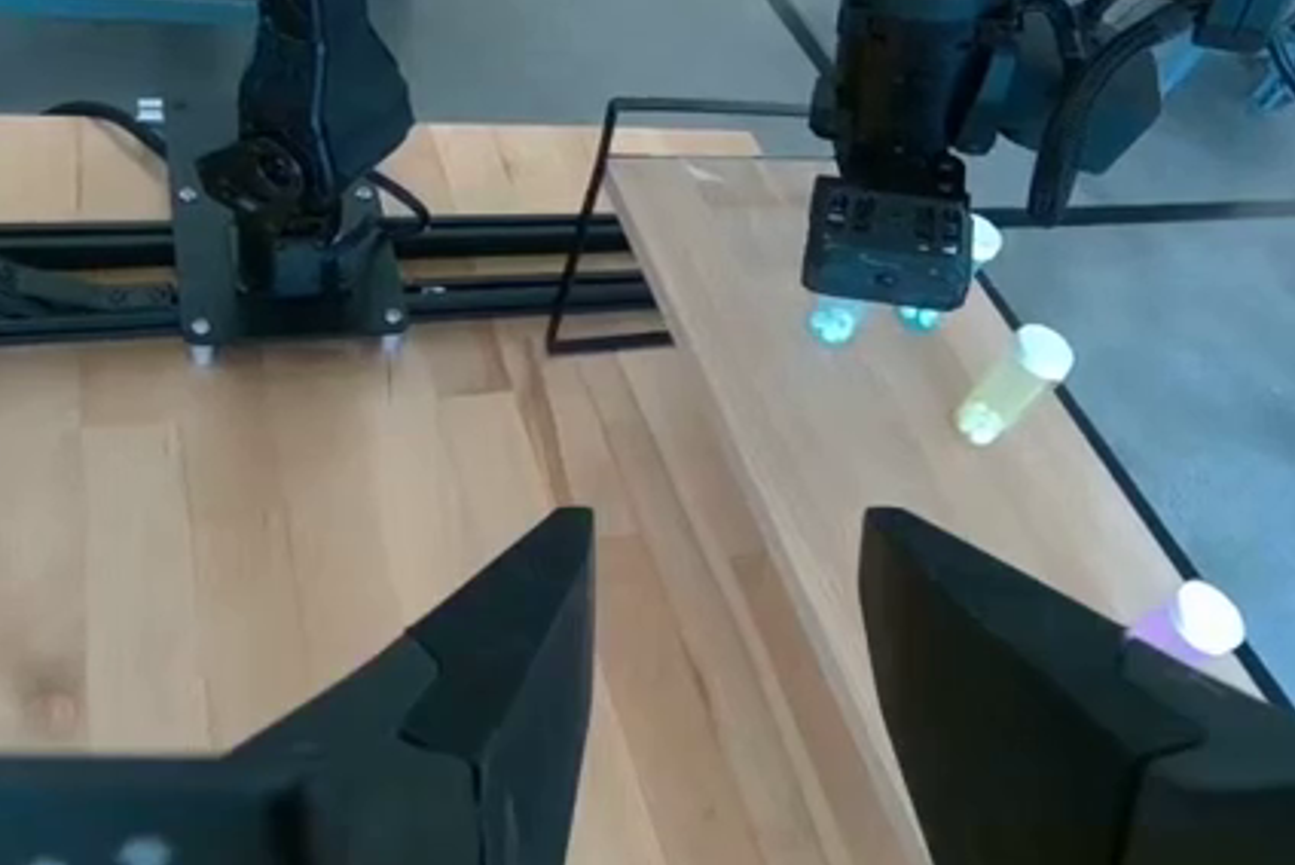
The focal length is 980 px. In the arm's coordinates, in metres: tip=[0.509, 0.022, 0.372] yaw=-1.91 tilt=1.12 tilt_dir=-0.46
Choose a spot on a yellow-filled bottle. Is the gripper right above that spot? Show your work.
Yellow-filled bottle: pixel (1033, 368)
Going straight down, the gripper lands: below the image
Gap right in the image ≈ 0.225 m
Gap up in the image ≈ 0.242 m
Image right, in the arm's axes = (cos(yaw), sin(yaw)) = (cos(-1.91), sin(-1.91)) = (-0.333, -0.943)
Image up, in the arm's axes = (-sin(yaw), cos(yaw)) = (0.943, -0.333)
Move = gap right · image right + gap up · image up = 0.225 · (-0.333, -0.943) + 0.242 · (0.943, -0.333) = (0.153, -0.293) m
New position = tip + move = (0.509, 0.022) + (0.153, -0.293) = (0.662, -0.271) m
Length of the move = √(0.153² + (-0.293)²) = 0.331 m
Lined up (within 0.02 m)? 0.331 ≥ 0.02, so no
